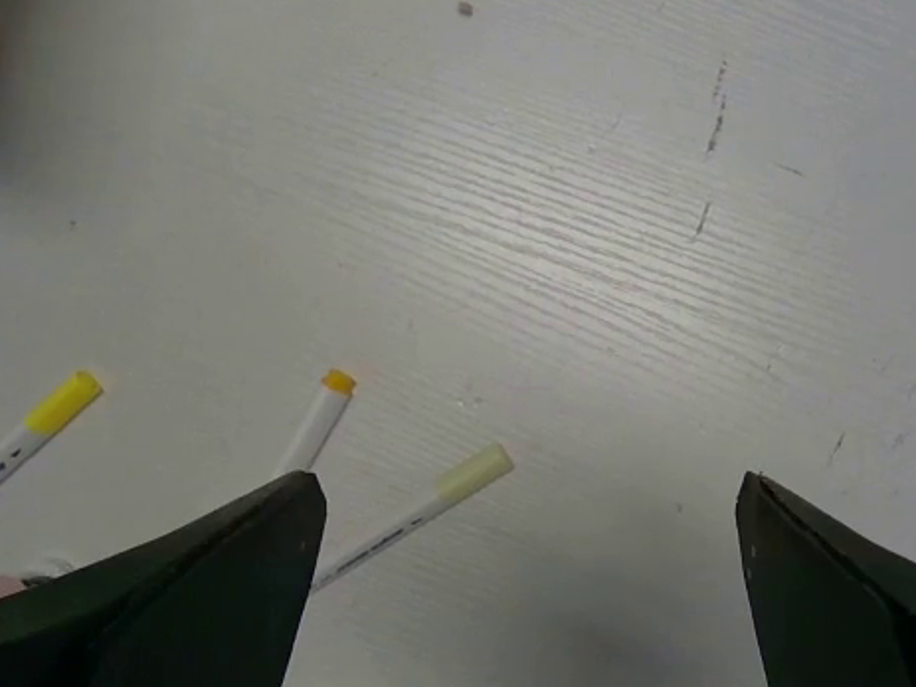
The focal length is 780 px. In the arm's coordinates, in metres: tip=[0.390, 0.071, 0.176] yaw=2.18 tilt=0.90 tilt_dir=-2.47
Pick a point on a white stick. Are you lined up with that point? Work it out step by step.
White stick: pixel (489, 464)
Going straight down, the gripper lands at: (577, 450)
Error right in the picture ≈ -0.036 m
Error up in the picture ≈ -0.006 m
Picture right, in the arm's axes = (cos(yaw), sin(yaw)) = (cos(2.18), sin(2.18)) = (-0.572, 0.820)
Picture up, in the arm's axes = (-sin(yaw), cos(yaw)) = (-0.820, -0.572)
Move = error right × picture right + error up × picture up = -0.036 × (-0.572, 0.820) + (-0.006) × (-0.820, -0.572) = (0.026, -0.026) m
Target = tip + move = (0.390, 0.071) + (0.026, -0.026) = (0.416, 0.045) m
Distance to move = √(0.026² + (-0.026)²) = 0.037 m
Lined up (within 0.02 m)? 0.037 ≥ 0.02, so no
